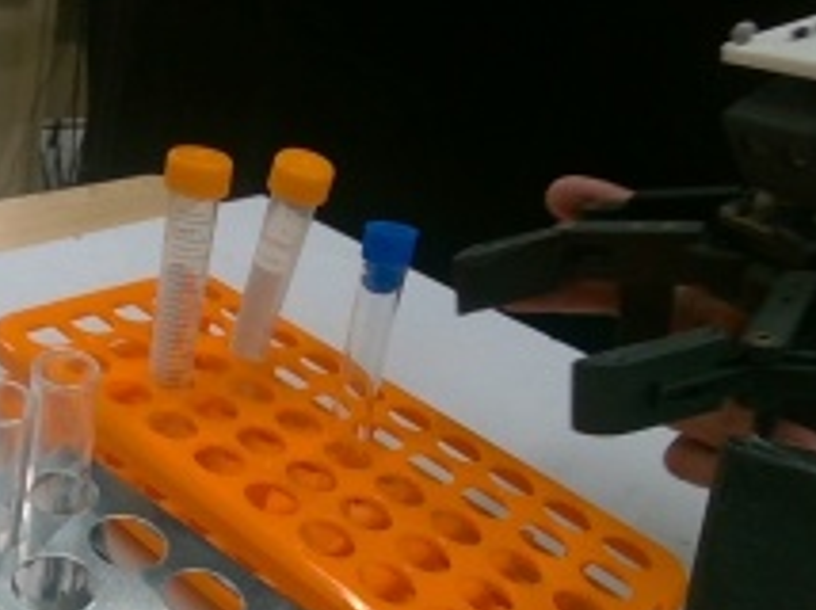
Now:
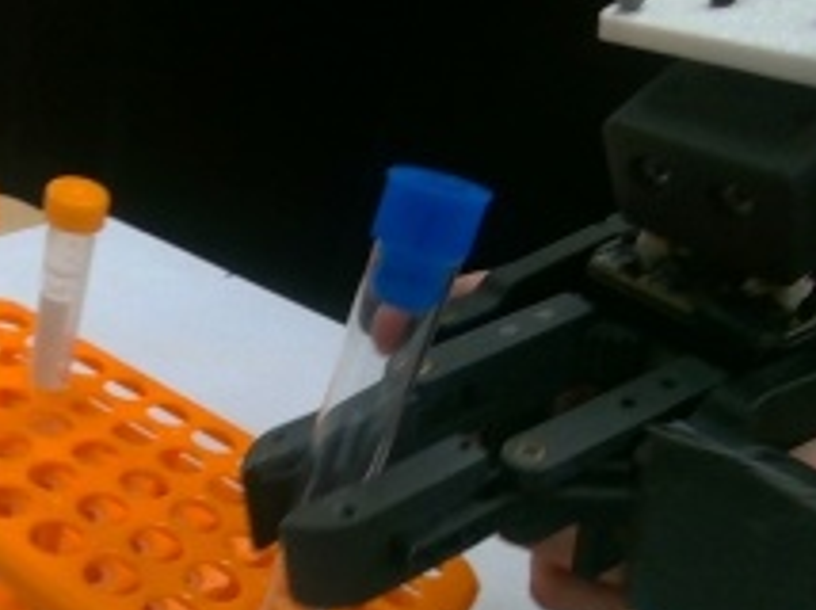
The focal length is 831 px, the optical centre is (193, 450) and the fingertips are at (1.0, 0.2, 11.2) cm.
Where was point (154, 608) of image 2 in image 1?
[370, 572]
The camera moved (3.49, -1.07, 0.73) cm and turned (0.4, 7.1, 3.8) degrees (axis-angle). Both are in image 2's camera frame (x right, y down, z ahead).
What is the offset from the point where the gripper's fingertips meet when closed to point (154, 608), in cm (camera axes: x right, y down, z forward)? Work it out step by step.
Same point in image 1: (370, 572)
Lens distortion: small
Corrected for the turn = (370, 572) rotated by (-0.4, -7.1, -3.8) degrees = (272, 567)
Parallax in x = 272 − 154 = 118 px
Pixels from centre = 272 − 193 = 79 px
Depth = (focal length × move right − pixels from centre × move ahead) / parallax = (831 × 3.49 − 79 × 0.73) / 118 = (2900.19 − 57.67) / 118 = 2842.52 / 118 = 24.1 cm
Right of the camera = (x − centre x) × depth / focal length = (154 − 193) × 24.1 / 831 = -1.1 cm
Down from the camera = (y − centre y) × depth / focal length = (608 − 450) × 24.1 / 831 = 4.6 cm
From the fingertips = (right, down, depth) − fingertips = (-1.1, 4.6, 24.1) − (1.0, 0.2, 11.2) = (-2.1, 4.4, 12.9) cm
Between the fingers? no
